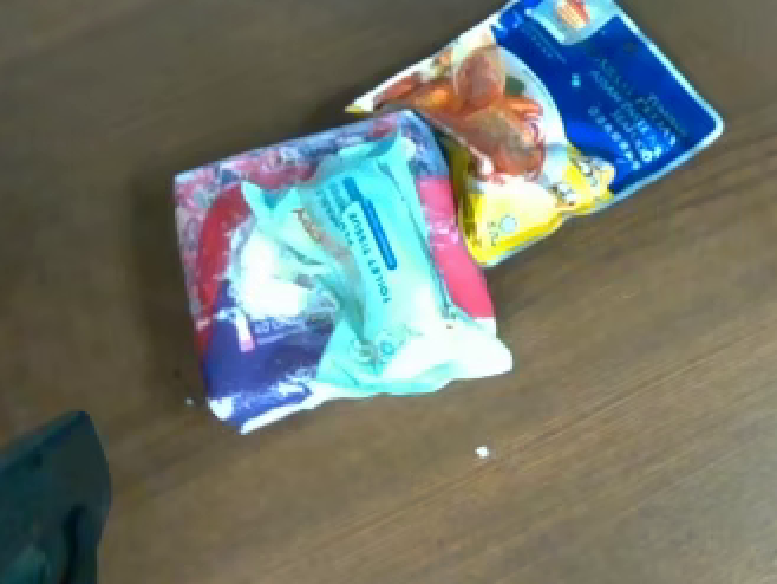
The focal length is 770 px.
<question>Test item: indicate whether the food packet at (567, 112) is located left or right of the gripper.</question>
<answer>right</answer>
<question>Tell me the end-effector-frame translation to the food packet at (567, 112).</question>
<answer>right 4.3 cm, down 7.7 cm, forward 32.1 cm</answer>
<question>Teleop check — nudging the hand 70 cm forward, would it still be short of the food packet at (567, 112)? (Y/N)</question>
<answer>N</answer>
